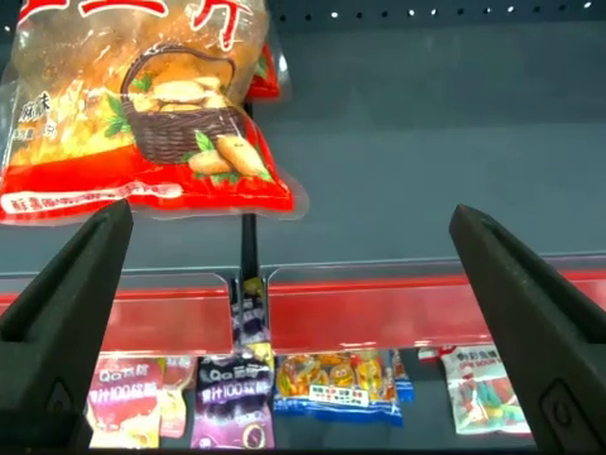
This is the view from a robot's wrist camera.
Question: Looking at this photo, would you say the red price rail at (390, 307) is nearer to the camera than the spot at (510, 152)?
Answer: Yep.

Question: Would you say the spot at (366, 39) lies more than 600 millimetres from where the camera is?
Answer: Nope.

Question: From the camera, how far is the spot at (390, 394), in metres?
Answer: About 0.461 metres.

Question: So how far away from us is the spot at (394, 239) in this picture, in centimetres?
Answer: About 19.6 centimetres.

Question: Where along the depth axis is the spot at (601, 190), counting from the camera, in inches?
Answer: About 9.0 inches.

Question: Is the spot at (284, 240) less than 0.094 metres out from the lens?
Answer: Nope.

